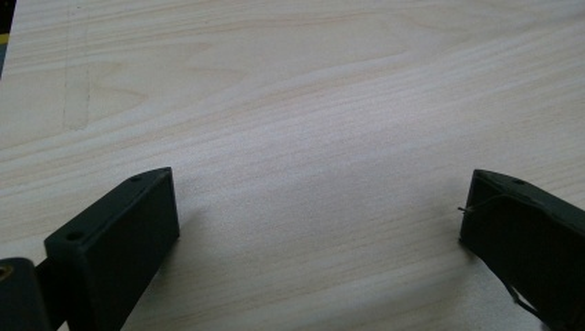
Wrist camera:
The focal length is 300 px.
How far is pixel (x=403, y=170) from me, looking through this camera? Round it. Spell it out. eleven centimetres
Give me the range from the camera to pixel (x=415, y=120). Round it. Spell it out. twelve centimetres
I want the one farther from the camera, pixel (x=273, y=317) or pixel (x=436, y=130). pixel (x=436, y=130)
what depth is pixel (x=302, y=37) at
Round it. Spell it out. fourteen centimetres
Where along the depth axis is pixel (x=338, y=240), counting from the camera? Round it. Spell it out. ten centimetres
